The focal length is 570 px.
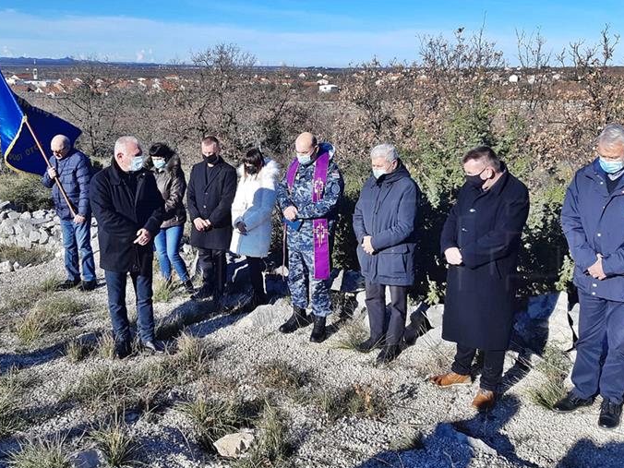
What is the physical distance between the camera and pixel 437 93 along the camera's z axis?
14067 millimetres

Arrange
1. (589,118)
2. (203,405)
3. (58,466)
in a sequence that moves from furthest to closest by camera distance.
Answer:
(589,118)
(203,405)
(58,466)

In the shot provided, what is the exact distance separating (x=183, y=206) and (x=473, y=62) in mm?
11247

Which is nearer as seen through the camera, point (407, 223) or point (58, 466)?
point (58, 466)

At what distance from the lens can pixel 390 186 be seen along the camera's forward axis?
4.78 m

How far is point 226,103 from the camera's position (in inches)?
634

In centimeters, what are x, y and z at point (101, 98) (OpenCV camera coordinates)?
(-732, -471, 1944)

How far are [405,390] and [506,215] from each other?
160 cm

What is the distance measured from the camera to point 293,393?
4.47m

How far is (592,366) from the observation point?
13.6ft

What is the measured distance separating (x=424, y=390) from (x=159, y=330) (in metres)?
2.65

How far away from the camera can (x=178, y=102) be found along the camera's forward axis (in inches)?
647

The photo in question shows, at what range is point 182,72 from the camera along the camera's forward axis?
58.8 ft

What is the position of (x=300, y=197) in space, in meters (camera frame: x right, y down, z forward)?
(-0.11, -0.35, 5.29)

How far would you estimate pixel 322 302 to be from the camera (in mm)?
5450

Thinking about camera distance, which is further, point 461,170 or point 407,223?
point 461,170

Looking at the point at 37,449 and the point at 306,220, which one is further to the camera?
the point at 306,220

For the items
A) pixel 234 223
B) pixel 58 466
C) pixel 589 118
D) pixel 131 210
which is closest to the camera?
pixel 58 466

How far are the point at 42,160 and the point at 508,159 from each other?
561 cm

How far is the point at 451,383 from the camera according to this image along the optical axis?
461 centimetres

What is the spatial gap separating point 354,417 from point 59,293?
14.5 feet

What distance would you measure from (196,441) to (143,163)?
2438mm

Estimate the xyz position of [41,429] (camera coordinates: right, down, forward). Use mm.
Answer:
(-1896, 1370, 3922)
